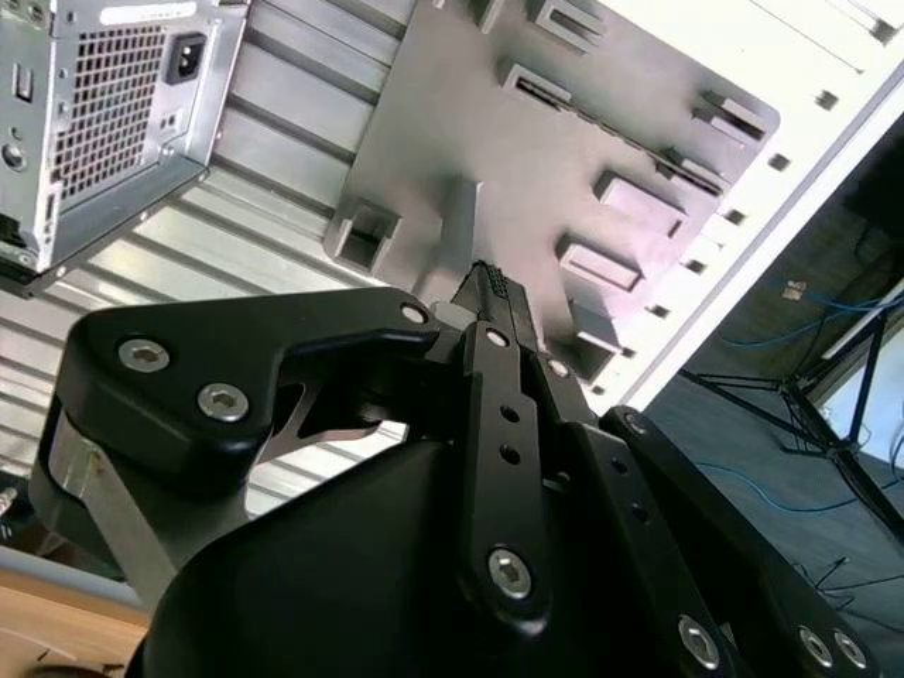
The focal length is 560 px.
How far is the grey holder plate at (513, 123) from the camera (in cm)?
35.1
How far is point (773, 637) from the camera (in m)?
0.08
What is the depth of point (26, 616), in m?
0.84
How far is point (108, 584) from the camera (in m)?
0.86
